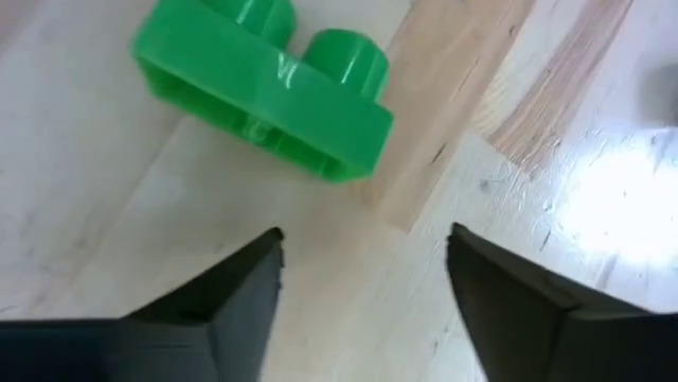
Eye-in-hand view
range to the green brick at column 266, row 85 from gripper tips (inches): 2.3
